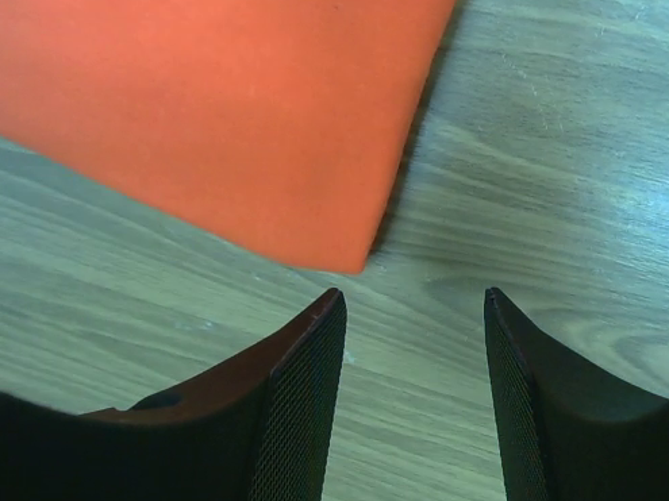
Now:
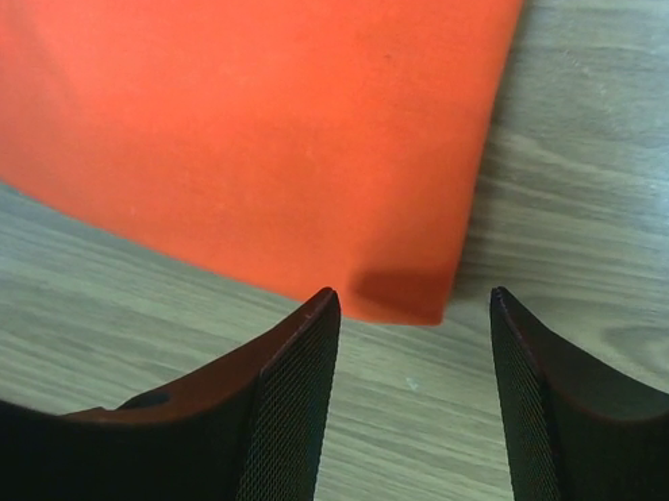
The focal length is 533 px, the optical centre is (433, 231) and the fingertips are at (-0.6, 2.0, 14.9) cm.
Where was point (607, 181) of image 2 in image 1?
[536, 174]
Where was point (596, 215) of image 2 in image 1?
[526, 205]
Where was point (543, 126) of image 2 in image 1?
[481, 120]
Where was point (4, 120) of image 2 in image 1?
out of view
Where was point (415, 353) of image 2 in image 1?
[354, 327]
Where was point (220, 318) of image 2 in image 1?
[166, 288]
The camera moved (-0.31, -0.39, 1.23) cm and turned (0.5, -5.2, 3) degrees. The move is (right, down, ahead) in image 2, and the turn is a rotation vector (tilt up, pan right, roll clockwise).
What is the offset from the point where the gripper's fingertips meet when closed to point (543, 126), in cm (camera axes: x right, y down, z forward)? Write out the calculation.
Match in image 1: (481, 120)
Lens distortion: small
Corrected for the turn = (481, 120) rotated by (-0.5, 5.2, -3) degrees = (524, 120)
Disparity in x = 524 - 543 = -19 px
Pixels from centre = 524 - 433 = 91 px
Depth = (focal length · move right - pixels from centre · move ahead) / disparity = (533 · (-0.31) - 91 · 1.23) / (-19) = (-165.23 - 111.93) / (-19) = -277.16 / (-19) = 14.6 cm
Right of the camera = (x - centre x) · depth / focal length = (543 - 433) · 14.6 / 533 = 3.0 cm
Down from the camera = (y - centre y) · depth / focal length = (126 - 231) · 14.6 / 533 = -2.9 cm
Offset = (right, down, depth) - fingertips = (3.0, -2.9, 14.6) - (-0.6, 2.0, 14.9) = (3.6, -4.9, -0.3) cm
Between the fingers? no
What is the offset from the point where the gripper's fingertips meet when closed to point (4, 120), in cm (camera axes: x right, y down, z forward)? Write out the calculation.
Match in image 1: out of view, so can't triangulate
Depth by eye ≈ 18.0 cm
Right of the camera ≈ -14.7 cm
Down from the camera ≈ -3.8 cm
Offset = (right, down, depth) - fingertips = (-14.7, -3.8, 18.0) - (-0.6, 2.0, 14.9) = (-14.1, -5.8, 3.1) cm
Between the fingers? no
